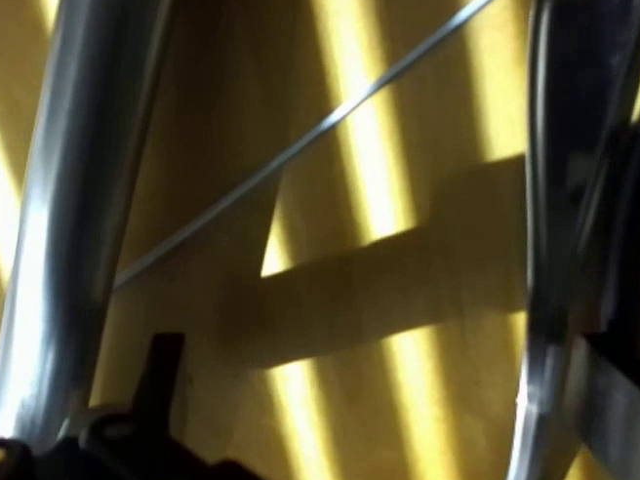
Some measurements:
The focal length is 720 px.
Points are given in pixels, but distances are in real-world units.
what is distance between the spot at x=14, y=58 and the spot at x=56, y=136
1.3 inches.

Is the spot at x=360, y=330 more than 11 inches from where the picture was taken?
No.

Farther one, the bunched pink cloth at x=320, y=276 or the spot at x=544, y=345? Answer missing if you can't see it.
missing

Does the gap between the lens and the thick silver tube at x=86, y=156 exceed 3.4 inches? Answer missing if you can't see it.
Yes.

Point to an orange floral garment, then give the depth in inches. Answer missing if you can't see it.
missing

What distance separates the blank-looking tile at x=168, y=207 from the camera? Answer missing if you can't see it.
missing

